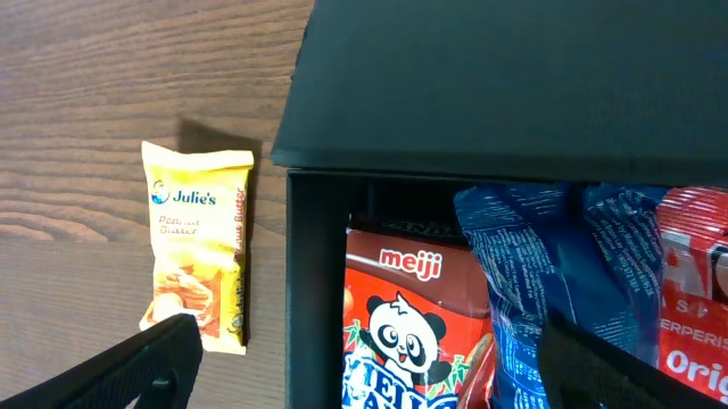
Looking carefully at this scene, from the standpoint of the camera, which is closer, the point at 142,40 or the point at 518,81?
the point at 518,81

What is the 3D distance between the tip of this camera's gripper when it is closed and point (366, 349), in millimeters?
43

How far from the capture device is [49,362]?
0.302 m

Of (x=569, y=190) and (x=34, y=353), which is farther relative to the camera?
(x=34, y=353)

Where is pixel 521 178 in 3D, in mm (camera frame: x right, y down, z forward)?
(38, -6, 90)

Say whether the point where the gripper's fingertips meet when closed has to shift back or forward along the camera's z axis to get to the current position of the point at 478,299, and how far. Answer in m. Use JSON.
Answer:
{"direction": "forward", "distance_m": 0.021}

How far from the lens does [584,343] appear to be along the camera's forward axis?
7.6cm

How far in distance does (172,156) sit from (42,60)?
15.9 centimetres

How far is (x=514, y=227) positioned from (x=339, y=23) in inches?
3.13

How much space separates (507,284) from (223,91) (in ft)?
0.615

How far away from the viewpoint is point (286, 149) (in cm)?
11.0

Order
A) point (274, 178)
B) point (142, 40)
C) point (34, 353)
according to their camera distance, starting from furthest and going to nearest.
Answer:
point (34, 353) > point (142, 40) > point (274, 178)

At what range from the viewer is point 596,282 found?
9.4cm

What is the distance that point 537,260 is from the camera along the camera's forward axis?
97 mm

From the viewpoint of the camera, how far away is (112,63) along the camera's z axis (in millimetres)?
241

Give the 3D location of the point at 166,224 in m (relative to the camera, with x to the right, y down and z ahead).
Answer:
(-0.111, 0.011, 0.205)

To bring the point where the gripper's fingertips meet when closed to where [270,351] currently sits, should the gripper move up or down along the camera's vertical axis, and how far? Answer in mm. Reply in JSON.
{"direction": "down", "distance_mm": 55}

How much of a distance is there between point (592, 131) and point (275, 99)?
0.160 m

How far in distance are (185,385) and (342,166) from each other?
71mm

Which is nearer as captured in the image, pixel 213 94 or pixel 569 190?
pixel 569 190

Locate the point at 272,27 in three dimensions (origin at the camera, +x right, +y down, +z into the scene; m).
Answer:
(-0.051, -0.096, 0.198)

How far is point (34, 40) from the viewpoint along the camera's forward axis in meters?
0.264

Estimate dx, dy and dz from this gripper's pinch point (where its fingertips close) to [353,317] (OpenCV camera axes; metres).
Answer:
(-0.004, 0.008, 0.041)

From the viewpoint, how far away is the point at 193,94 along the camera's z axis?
0.221 meters

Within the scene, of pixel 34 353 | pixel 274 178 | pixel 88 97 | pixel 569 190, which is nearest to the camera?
pixel 569 190

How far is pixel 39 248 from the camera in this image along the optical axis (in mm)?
289

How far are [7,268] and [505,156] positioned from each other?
40.4 cm
